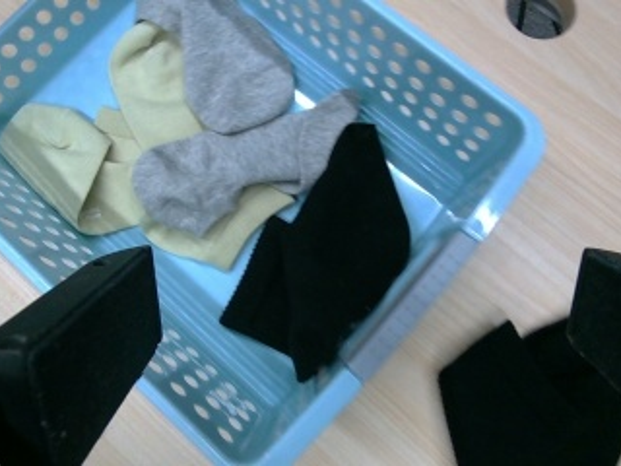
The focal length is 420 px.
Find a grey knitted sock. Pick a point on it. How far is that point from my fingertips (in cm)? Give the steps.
Where the fingertips would meet: pixel (358, 257), depth ≈ 11.2 cm
Grey knitted sock: pixel (193, 173), depth ≈ 25.2 cm
Ahead = object depth - fingertip depth = 25.2 - 11.2 = 14.0 cm
Right of the fingertips ≈ -8.8 cm
Down from the fingertips ≈ -4.2 cm
Straight-line distance = √(ahead² + right² + down²) = √(14.0² + (-8.8)² + (-4.2)²) = 17.1 cm
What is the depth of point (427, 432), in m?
0.251
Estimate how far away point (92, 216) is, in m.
0.271
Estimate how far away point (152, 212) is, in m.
0.249
